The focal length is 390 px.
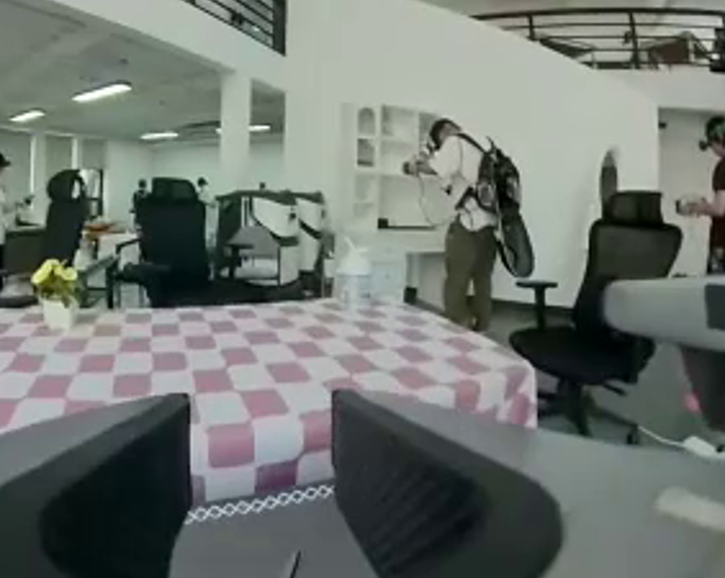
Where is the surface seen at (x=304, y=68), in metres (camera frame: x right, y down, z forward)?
(-0.561, -2.445, 3.813)

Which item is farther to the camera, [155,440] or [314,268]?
[314,268]

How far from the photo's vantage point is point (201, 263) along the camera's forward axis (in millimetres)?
2396

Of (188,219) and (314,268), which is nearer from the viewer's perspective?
(188,219)

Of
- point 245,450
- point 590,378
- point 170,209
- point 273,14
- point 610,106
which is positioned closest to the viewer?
point 245,450

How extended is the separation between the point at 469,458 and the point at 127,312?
1020 millimetres

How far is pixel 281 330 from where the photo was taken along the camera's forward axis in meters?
0.927

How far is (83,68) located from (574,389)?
199.29 inches

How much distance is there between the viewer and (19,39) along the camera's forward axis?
2126 millimetres

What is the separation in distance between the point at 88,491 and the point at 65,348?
782 mm

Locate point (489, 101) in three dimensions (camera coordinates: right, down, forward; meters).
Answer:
(1.272, -1.710, 3.421)

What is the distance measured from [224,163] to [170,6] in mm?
1617

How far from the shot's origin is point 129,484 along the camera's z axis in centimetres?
7.6

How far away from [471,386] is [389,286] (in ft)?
8.948

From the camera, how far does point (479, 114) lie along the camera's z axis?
3450mm

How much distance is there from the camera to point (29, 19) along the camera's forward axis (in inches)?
73.71

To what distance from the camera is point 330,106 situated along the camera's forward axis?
376.4cm

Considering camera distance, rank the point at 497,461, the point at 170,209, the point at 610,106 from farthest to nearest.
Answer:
the point at 610,106 > the point at 170,209 > the point at 497,461

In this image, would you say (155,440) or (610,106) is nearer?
(155,440)

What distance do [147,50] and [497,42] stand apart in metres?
3.525

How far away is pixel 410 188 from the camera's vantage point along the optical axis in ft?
11.935

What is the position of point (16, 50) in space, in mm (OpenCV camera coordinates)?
(-3254, -2231, 2284)

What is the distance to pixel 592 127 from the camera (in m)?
3.272
